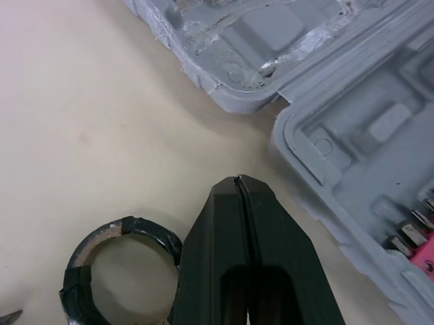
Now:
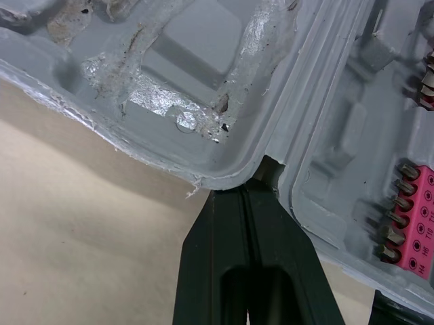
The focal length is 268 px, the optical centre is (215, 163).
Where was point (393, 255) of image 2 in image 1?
moved
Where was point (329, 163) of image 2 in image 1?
moved
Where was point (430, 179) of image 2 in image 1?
out of view
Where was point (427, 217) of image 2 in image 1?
out of view
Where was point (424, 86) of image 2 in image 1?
out of view
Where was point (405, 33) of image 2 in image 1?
out of view
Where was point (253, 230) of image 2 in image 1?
on the gripper
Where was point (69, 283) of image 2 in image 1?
out of view
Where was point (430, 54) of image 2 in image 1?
out of view
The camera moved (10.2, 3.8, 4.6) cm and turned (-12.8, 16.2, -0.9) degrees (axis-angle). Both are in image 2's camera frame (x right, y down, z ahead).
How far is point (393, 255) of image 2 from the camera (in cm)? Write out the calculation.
Same point in image 1: it moved, so can't triangulate
Estimated depth ≈ 11.3 cm
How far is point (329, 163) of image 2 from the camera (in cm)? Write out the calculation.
Same point in image 1: it moved, so can't triangulate
Estimated depth ≈ 11.7 cm
